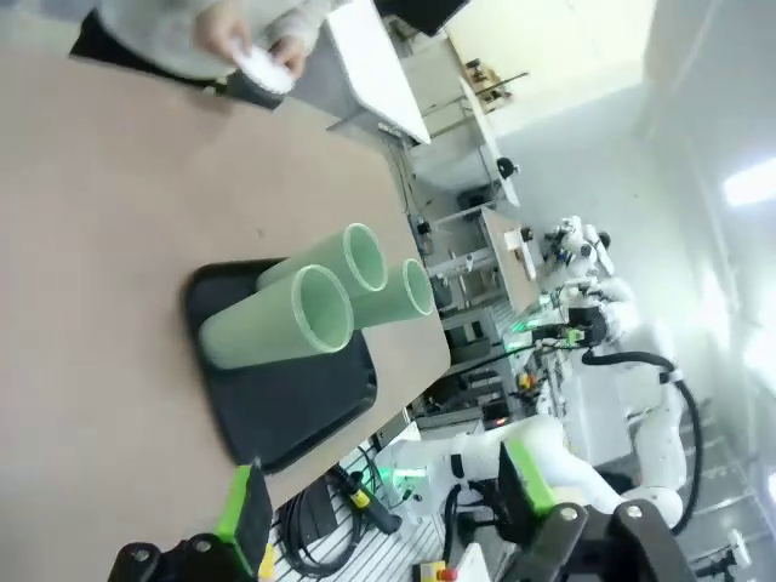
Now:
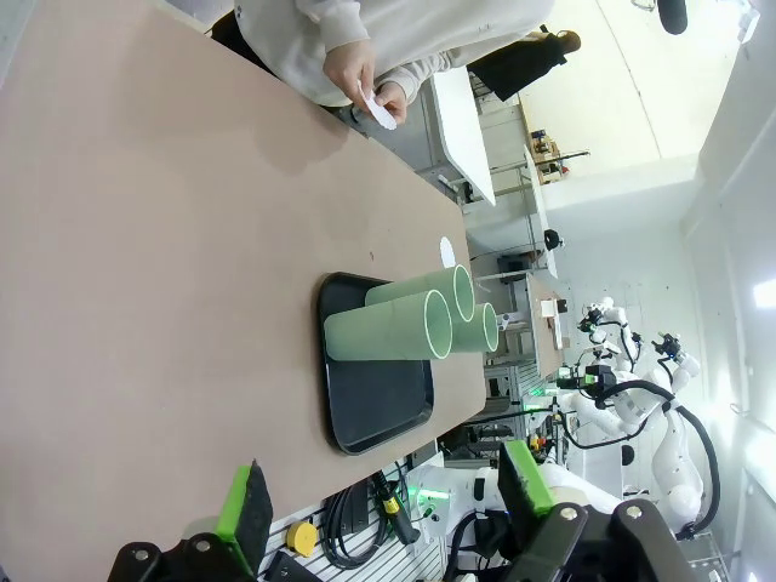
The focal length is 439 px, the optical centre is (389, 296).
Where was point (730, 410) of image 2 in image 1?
[722, 311]
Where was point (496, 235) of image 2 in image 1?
[450, 173]
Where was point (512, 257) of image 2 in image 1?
[472, 192]
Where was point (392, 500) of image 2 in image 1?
[359, 493]
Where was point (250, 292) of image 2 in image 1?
[91, 321]
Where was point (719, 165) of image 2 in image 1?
[667, 64]
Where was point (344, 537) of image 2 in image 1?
[310, 546]
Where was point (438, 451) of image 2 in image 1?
[410, 421]
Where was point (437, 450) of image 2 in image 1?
[408, 420]
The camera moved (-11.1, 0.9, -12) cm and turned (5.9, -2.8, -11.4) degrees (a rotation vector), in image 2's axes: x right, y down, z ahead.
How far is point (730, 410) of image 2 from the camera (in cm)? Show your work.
In image 1: (722, 311)
Lens distortion: too large to triangulate
Estimated depth ≈ 339.6 cm
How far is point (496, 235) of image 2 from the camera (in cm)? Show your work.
In image 1: (450, 173)
Lens distortion: small
With the camera's turn undone = (450, 173) rotated by (-5.9, 2.8, 11.4) degrees = (489, 236)
Shift in x = 489 - 496 = -7 px, too small to triangulate
Estimated depth ≈ 441.8 cm
